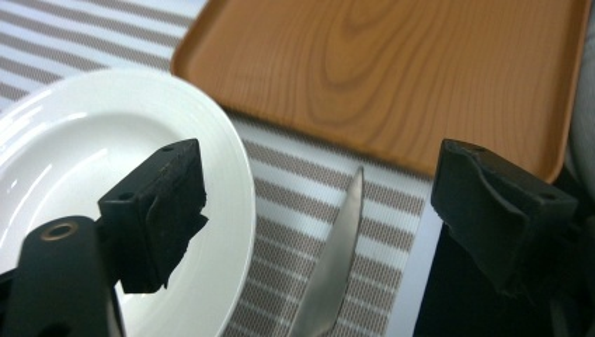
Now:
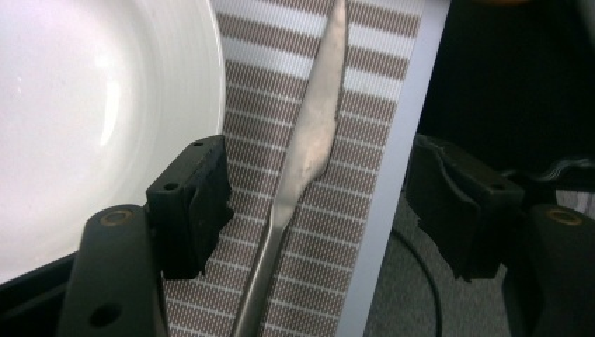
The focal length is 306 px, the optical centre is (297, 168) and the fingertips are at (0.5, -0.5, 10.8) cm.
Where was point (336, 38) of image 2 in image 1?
[351, 210]
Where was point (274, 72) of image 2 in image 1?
[298, 231]
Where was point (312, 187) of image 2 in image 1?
out of view
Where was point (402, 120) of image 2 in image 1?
[407, 290]
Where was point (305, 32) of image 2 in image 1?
[327, 202]
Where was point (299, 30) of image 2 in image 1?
[322, 199]
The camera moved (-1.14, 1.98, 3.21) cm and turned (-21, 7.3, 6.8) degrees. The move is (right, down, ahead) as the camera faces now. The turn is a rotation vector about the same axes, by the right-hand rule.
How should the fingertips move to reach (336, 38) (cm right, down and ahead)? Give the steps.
Same point in image 1: (351, 210)
Lens distortion: small
Without the rotation = (351, 210) rotated by (21, -7.3, -6.8) degrees = (310, 92)
Disparity in y = 92 - 38 = 54 px
Pixels from centre = 92 - 168 = -76 px
Depth = (focal length × move down - pixels from centre × move ahead) / disparity = (306 × 1.98 - (-76) × 3.21) / 54 = (605.88 - (-243.96)) / 54 = 849.84 / 54 = 15.7 cm
Right of the camera = (x - centre x) × depth / focal length = (336 - 297) × 15.7 / 306 = 2.0 cm
Down from the camera = (y - centre y) × depth / focal length = (38 - 168) × 15.7 / 306 = -6.7 cm
From the fingertips = (right, down, depth) - fingertips = (2.0, -6.7, 15.7) - (0.5, -0.5, 10.8) = (1.5, -6.2, 4.9) cm
Would closing now pinch that exact spot? no
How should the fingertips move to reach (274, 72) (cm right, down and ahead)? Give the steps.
Same point in image 1: (298, 231)
Lens distortion: small
Without the rotation = (298, 231) rotated by (21, -7.3, -6.8) degrees = (259, 119)
Disparity in y = 119 - 72 = 47 px
Pixels from centre = 119 - 168 = -49 px
Depth = (focal length × move down - pixels from centre × move ahead) / disparity = (306 × 1.98 - (-49) × 3.21) / 47 = (605.88 - (-157.29)) / 47 = 763.17 / 47 = 16.2 cm
Right of the camera = (x - centre x) × depth / focal length = (274 - 297) × 16.2 / 306 = -1.2 cm
Down from the camera = (y - centre y) × depth / focal length = (72 - 168) × 16.2 / 306 = -5.1 cm
From the fingertips = (right, down, depth) - fingertips = (-1.2, -5.1, 16.2) - (0.5, -0.5, 10.8) = (-1.7, -4.6, 5.4) cm
Would closing now pinch that exact spot? no
